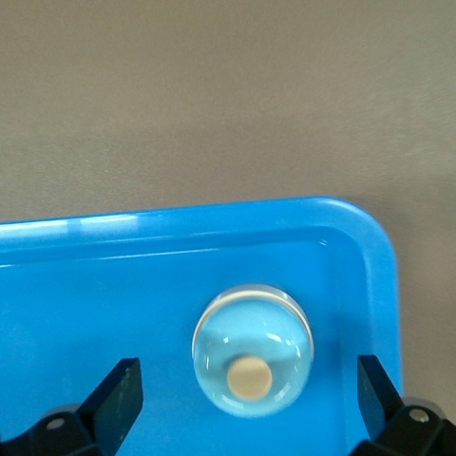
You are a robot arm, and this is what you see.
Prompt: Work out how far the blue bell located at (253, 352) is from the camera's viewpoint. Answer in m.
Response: 0.163 m from the camera.

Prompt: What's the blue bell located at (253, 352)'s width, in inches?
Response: 2.3 in or so.

